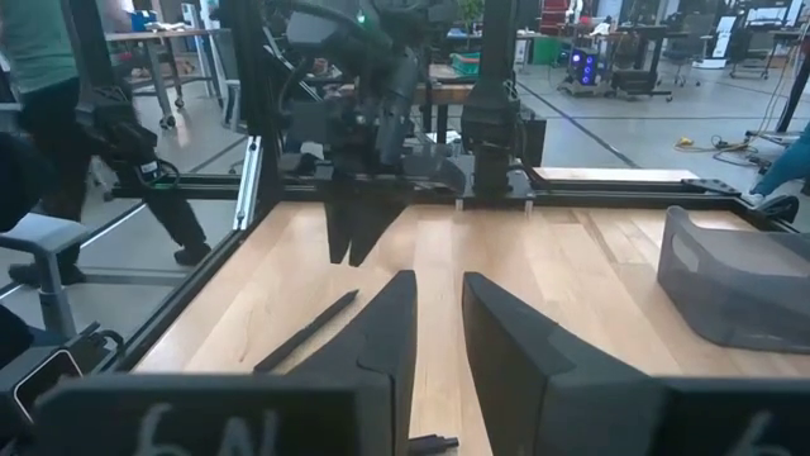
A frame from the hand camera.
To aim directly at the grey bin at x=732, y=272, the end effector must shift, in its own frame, down.
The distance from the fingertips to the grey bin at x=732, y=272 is 35.0 cm.
